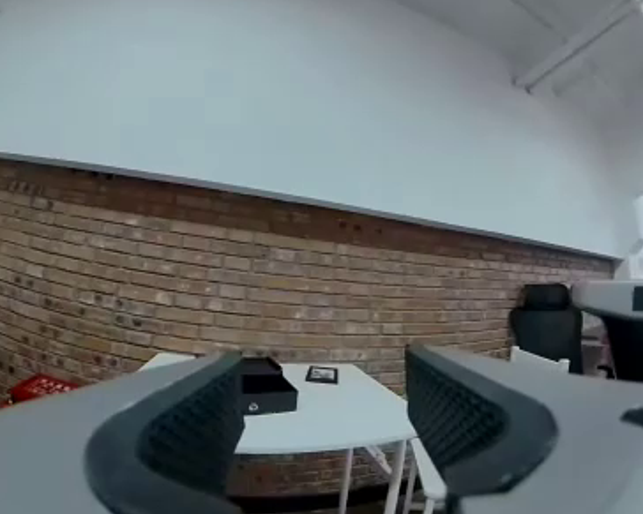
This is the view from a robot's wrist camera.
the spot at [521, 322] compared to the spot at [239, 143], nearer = spot at [239, 143]
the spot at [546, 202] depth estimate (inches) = 59.3
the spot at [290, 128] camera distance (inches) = 40.8
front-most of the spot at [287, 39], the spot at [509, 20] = spot at [287, 39]
